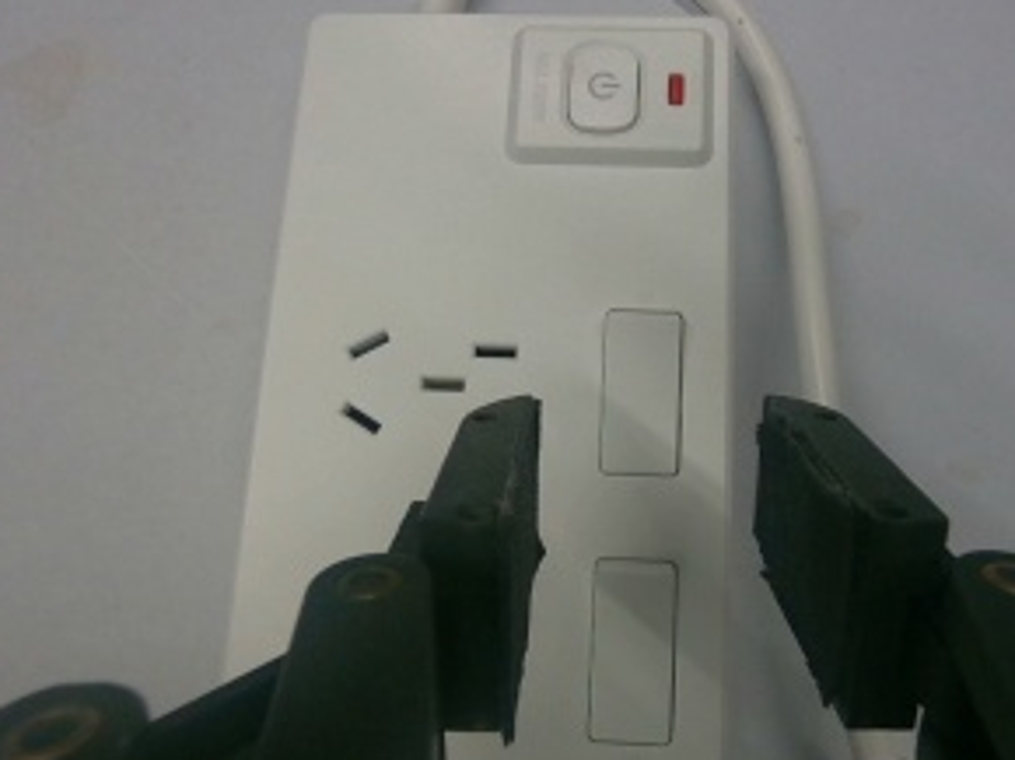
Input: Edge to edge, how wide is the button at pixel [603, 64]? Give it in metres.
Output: 0.013 metres.
